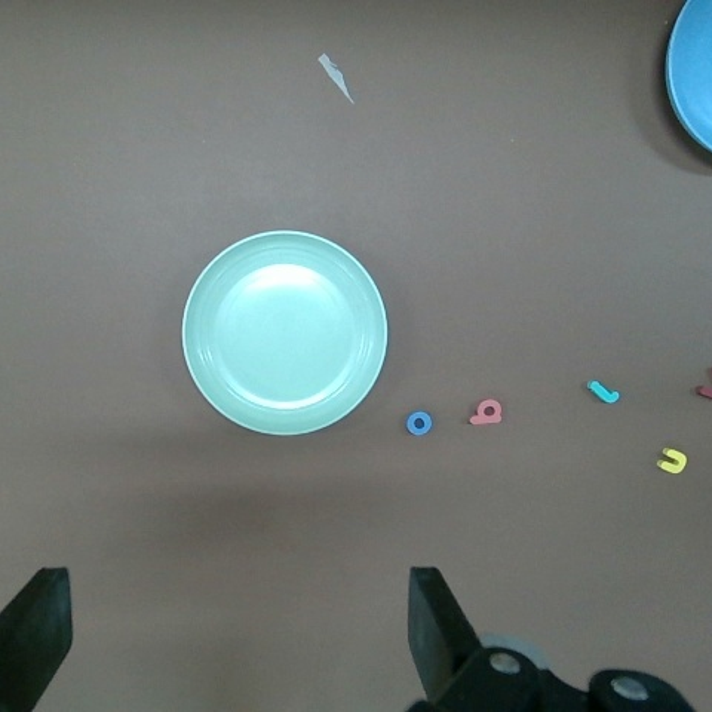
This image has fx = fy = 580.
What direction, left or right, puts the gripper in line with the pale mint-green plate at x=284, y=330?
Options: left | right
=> right
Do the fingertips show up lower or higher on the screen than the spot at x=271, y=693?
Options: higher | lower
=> higher
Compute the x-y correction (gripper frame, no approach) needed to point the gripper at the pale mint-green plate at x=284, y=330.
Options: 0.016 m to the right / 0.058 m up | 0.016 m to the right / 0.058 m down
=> 0.016 m to the right / 0.058 m up
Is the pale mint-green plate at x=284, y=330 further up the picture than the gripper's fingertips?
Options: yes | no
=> yes
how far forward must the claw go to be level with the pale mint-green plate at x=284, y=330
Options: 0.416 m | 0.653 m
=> 0.416 m
